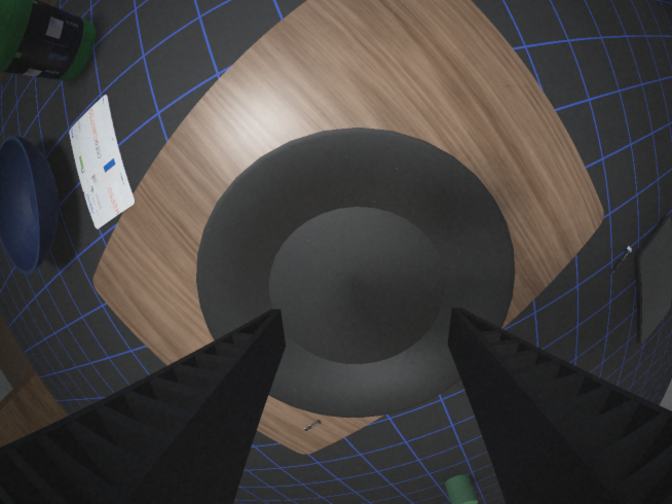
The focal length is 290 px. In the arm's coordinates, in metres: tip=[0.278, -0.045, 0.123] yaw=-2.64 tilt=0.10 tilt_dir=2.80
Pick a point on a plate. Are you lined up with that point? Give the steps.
Plate: pixel (357, 265)
Going straight down, the gripper lands at: (357, 260)
Gap right in the picture: about -0.001 m
Gap up in the picture: about -0.003 m
Picture right, in the arm's axes = (cos(yaw), sin(yaw)) = (cos(-2.64), sin(-2.64)) = (-0.877, -0.481)
Picture up, in the arm's axes = (-sin(yaw), cos(yaw)) = (0.481, -0.877)
Move = gap right * picture right + gap up * picture up = -0.001 * (-0.877, -0.481) + (-0.003) * (0.481, -0.877) = (-0.001, 0.003) m
Goal = tip + move = (0.278, -0.045) + (-0.001, 0.003) = (0.277, -0.042) m
Length of the move = sqrt((-0.001)^2 + 0.003^2) = 0.003 m
Lined up (within 0.02 m)? 0.003 < 0.02, so yes
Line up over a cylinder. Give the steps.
Cylinder: pixel (460, 490)
Going straight down, the gripper lands at: (357, 260)
Gap right in the picture: about 0.116 m
Gap up in the picture: about -0.305 m
Picture right, in the arm's axes = (cos(yaw), sin(yaw)) = (cos(-2.64), sin(-2.64)) = (-0.877, -0.481)
Picture up, in the arm's axes = (-sin(yaw), cos(yaw)) = (0.481, -0.877)
Move = gap right * picture right + gap up * picture up = 0.116 * (-0.877, -0.481) + (-0.305) * (0.481, -0.877) = (-0.248, 0.212) m
Goal = tip + move = (0.278, -0.045) + (-0.248, 0.212) = (0.030, 0.167) m
Length of the move = sqrt((-0.248)^2 + 0.212^2) = 0.326 m
Already lined up (within 0.02 m)? 0.326 >= 0.02, so no
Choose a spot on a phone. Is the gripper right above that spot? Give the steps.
Phone: pixel (654, 278)
Going straight down, the gripper lands at: (357, 260)
Gap right in the picture: about 0.317 m
Gap up in the picture: about -0.042 m
Picture right, in the arm's axes = (cos(yaw), sin(yaw)) = (cos(-2.64), sin(-2.64)) = (-0.877, -0.481)
Picture up, in the arm's axes = (-sin(yaw), cos(yaw)) = (0.481, -0.877)
Move = gap right * picture right + gap up * picture up = 0.317 * (-0.877, -0.481) + (-0.042) * (0.481, -0.877) = (-0.298, -0.116) m
Goal = tip + move = (0.278, -0.045) + (-0.298, -0.116) = (-0.020, -0.161) m
Length of the move = sqrt((-0.298)^2 + (-0.116)^2) = 0.320 m
Lined up (within 0.02 m)? 0.320 >= 0.02, so no
